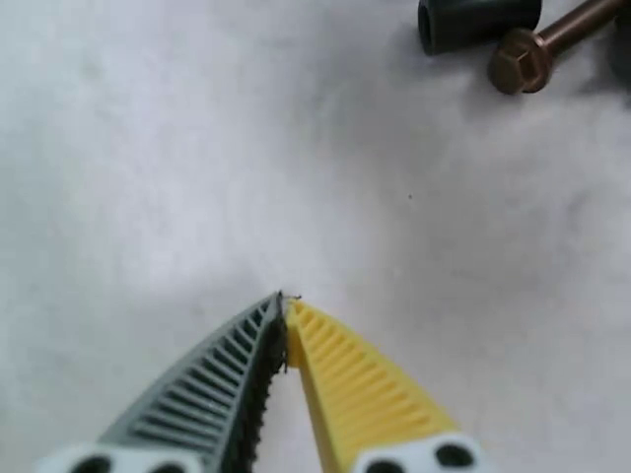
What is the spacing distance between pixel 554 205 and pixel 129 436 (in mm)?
124

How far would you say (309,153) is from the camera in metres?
0.136

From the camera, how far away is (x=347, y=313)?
131 mm

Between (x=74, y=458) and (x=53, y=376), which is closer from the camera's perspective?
(x=74, y=458)

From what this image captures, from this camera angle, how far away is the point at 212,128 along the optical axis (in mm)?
138

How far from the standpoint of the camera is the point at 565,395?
0.127 meters

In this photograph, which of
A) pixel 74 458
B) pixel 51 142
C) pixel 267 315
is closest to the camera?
pixel 74 458

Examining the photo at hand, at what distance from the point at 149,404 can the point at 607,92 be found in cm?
15.0

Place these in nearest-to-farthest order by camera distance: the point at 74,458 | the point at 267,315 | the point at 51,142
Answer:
1. the point at 74,458
2. the point at 267,315
3. the point at 51,142

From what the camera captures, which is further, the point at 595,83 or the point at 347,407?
the point at 595,83

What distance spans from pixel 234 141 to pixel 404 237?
2.34 inches

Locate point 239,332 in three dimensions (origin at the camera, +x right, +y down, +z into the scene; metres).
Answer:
(-0.017, 0.025, 0.110)

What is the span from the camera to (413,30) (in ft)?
0.455

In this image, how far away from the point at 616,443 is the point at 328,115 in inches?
4.95

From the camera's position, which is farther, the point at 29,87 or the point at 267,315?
the point at 29,87

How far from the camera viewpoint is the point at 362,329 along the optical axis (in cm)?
13.1

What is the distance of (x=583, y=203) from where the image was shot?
13.2cm

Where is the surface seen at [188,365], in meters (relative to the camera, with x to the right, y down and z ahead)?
(-0.026, 0.029, 0.098)

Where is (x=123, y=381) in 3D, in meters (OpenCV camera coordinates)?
(-0.054, 0.044, 0.132)

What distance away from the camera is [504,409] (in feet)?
0.416

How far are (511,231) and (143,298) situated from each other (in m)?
0.111

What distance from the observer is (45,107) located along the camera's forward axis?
141mm

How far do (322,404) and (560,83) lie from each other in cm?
11.7
